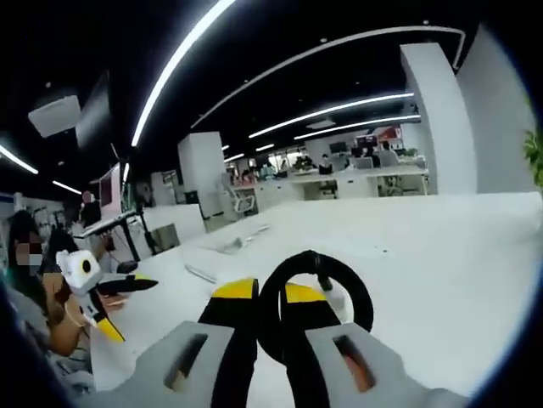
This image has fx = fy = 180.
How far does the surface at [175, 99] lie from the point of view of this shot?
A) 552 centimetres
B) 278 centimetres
B

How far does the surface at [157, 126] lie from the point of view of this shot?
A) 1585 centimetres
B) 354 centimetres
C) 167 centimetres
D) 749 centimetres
B

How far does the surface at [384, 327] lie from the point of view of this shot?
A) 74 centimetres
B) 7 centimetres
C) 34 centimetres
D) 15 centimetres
D

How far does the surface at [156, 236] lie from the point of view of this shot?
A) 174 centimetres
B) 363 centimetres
A

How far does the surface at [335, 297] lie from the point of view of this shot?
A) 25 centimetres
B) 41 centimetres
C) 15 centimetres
A

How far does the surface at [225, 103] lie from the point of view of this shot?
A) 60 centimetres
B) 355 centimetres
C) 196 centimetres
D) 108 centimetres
B

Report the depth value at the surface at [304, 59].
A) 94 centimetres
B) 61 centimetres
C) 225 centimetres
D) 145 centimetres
C

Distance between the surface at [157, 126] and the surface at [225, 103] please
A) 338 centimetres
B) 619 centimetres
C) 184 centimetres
C

